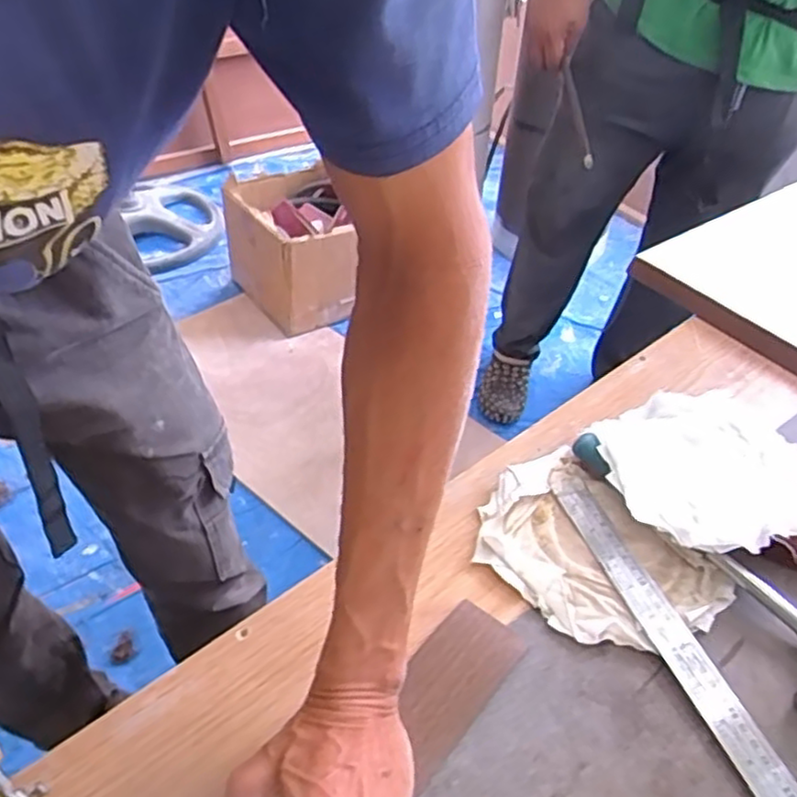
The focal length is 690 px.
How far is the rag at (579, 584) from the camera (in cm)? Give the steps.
Edges: (507, 467), (707, 630)
True size ~ 19.0 cm
Apparent size = sqrt((707 - 507)**2 + (630 - 467)**2) = 258 px
Distance from the camera = focal length * true size / apparent size = 690 * 19.0 / 258 = 50.8 cm
